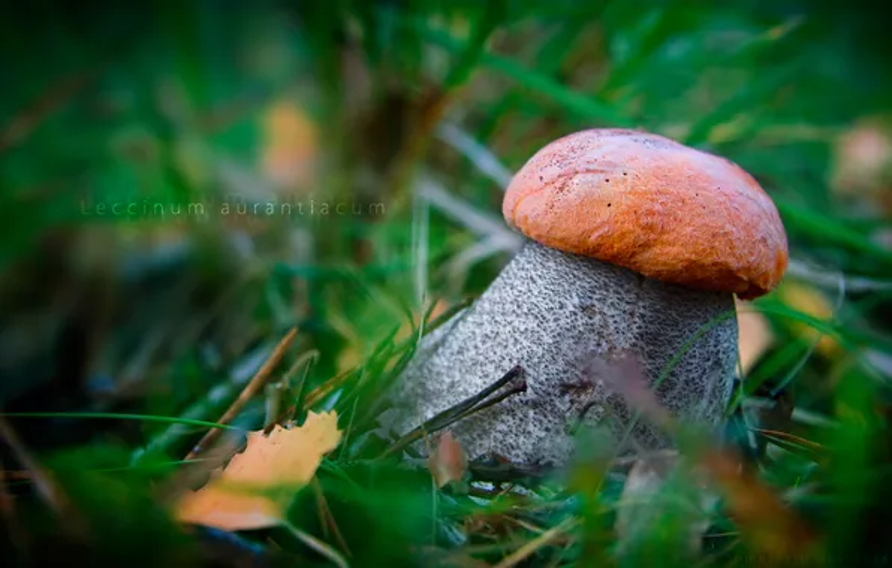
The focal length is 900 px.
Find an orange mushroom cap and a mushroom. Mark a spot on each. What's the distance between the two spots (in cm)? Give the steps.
Orange mushroom cap: at (651, 210), depth ≈ 18.3 cm
Mushroom: at (603, 296), depth ≈ 20.4 cm
Difference in the image plane ≈ 1.9 cm
Depth difference = 20.4 - 18.3 = 2.1 cm
Total distance = √(difference in the image plane² + depth difference²) = √(1.9² + 2.1²) = 2.8 cm
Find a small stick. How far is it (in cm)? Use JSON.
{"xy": [461, 410], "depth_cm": 20.3}
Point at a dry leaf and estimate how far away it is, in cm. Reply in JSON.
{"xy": [262, 477], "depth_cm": 16.9}
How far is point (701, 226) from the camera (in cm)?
18.1
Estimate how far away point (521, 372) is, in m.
0.206
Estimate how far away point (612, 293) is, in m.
0.204
